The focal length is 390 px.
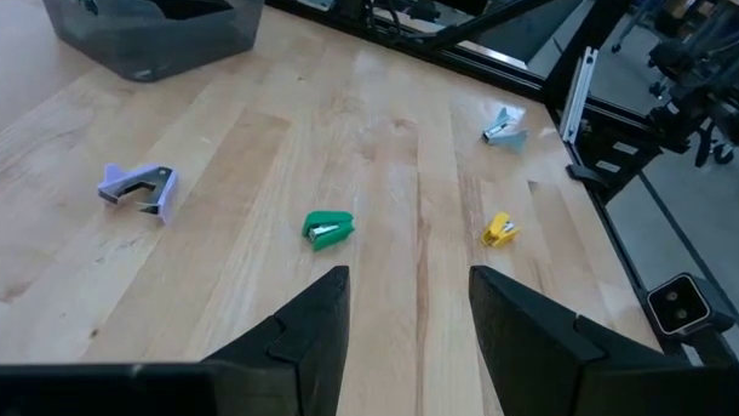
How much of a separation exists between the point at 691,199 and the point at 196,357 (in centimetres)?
326.1

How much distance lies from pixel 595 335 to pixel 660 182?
10.597ft

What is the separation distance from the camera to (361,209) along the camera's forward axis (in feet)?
1.14

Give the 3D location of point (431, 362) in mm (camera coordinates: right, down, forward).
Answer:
(42, 104, 263)

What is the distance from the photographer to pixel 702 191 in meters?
2.75

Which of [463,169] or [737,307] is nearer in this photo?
[463,169]

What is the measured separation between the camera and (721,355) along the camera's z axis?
305 millimetres

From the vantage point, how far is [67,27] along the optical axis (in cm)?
37.4

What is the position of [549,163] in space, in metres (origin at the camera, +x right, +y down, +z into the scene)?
(0.239, -0.059, 0.517)

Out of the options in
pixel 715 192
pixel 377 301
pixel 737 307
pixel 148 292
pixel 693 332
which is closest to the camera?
pixel 148 292

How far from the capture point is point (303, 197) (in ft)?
1.10

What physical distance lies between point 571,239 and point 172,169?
38.8 cm

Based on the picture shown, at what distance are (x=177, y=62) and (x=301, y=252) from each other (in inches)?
9.70

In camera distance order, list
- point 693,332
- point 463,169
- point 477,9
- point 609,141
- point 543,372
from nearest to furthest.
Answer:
point 543,372 < point 693,332 < point 463,169 < point 609,141 < point 477,9

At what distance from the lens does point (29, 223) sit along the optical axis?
0.805 feet

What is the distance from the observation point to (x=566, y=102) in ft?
2.01

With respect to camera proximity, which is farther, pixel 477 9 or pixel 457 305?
pixel 477 9

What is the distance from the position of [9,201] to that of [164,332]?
140 millimetres

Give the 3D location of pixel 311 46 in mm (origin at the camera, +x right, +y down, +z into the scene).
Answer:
(-79, -223, 543)

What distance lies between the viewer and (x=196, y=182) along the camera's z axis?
311 mm

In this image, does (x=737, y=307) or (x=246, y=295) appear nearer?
(x=246, y=295)

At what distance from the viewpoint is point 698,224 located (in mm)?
2359

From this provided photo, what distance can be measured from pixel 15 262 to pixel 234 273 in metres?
0.12
